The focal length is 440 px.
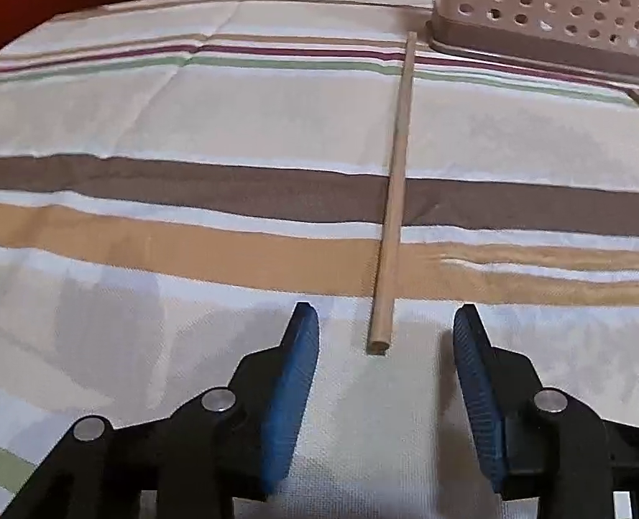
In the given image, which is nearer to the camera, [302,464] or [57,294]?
[302,464]

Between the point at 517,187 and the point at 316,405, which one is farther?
the point at 517,187

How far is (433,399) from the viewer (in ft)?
0.39

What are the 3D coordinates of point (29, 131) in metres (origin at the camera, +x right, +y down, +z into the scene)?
(-0.176, -0.068, 0.214)

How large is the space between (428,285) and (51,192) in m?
0.17

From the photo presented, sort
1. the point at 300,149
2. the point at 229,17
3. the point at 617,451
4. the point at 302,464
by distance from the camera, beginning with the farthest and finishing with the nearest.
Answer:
1. the point at 229,17
2. the point at 300,149
3. the point at 302,464
4. the point at 617,451

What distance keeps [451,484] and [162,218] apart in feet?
0.45

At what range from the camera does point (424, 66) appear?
0.25m

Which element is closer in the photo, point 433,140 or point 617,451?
point 617,451

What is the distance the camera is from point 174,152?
19.4 cm

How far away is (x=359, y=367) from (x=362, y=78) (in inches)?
6.86

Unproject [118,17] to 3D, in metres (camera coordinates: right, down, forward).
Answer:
(-0.197, -0.214, 0.338)

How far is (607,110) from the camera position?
0.723 feet

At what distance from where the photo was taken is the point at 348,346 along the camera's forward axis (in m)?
0.13

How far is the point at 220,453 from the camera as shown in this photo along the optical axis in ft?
0.24

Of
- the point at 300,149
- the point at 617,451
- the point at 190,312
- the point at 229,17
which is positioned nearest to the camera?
the point at 617,451

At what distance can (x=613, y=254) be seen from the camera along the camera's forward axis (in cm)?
14.7

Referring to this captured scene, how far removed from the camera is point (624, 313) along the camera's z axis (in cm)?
13.0

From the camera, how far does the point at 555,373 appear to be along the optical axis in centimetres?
11.9

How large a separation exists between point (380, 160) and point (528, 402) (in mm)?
132

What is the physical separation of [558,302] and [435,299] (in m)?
0.04

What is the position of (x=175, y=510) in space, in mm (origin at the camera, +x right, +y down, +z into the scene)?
(-23, 39, 59)
